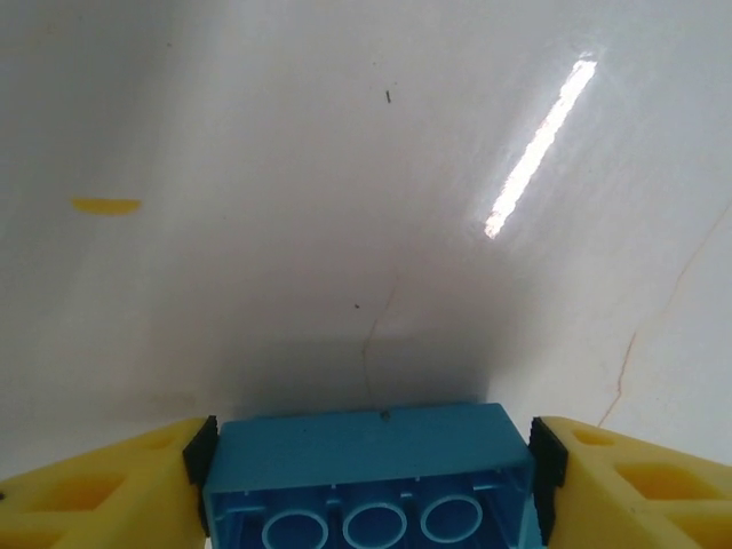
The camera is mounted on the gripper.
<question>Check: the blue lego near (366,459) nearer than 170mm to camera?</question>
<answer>Yes</answer>
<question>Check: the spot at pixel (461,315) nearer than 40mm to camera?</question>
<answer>No</answer>
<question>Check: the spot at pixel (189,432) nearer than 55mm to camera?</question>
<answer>No</answer>
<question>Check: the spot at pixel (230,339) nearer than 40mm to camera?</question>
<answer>No</answer>
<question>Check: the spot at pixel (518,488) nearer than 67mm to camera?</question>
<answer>No</answer>
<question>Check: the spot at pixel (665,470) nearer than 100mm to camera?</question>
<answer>Yes</answer>
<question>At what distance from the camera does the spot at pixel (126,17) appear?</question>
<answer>The camera is 74mm from the spot at pixel (126,17).</answer>
